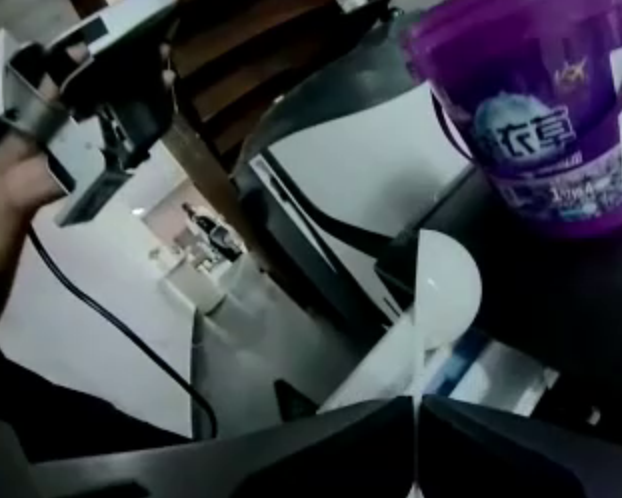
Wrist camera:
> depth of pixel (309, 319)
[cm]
218.4
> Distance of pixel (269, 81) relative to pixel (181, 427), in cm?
219.8
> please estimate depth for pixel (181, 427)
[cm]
197.8
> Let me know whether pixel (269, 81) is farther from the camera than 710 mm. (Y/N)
Y
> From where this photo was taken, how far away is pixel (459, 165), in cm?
47.9
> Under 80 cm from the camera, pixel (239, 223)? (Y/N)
N
